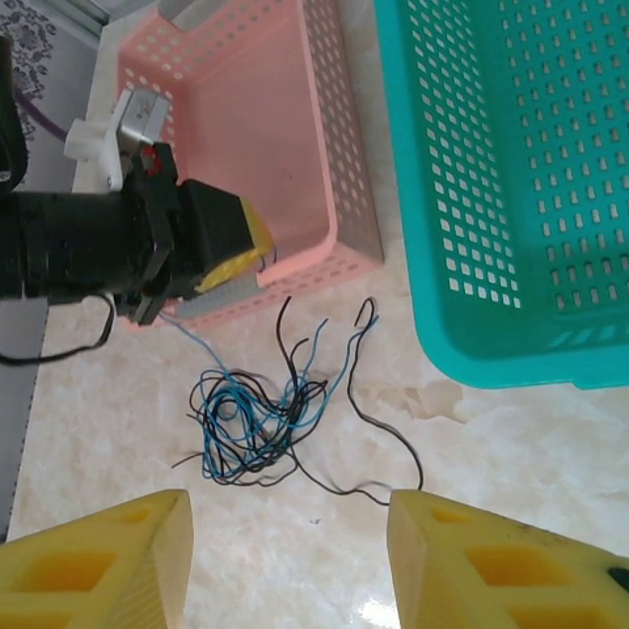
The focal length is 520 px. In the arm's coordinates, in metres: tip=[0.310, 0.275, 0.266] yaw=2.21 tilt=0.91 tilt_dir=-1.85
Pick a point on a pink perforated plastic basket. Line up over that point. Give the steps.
Pink perforated plastic basket: at (260, 118)
Going straight down, the gripper lands at: (561, 463)
Offset right in the image ≈ -0.214 m
Offset up in the image ≈ 0.302 m
Image right, in the arm's axes = (cos(yaw), sin(yaw)) = (cos(2.21), sin(2.21)) = (-0.597, 0.803)
Image up, in the arm's axes = (-sin(yaw), cos(yaw)) = (-0.803, -0.597)
Move = offset right * image right + offset up * image up = -0.214 * (-0.597, 0.803) + 0.302 * (-0.803, -0.597) = (-0.115, -0.352) m
Target = tip + move = (0.310, 0.275) + (-0.115, -0.352) = (0.195, -0.077) m
Distance to move = sqrt((-0.115)^2 + (-0.352)^2) = 0.370 m
Already lined up (within 0.02 m)? 0.370 >= 0.02, so no
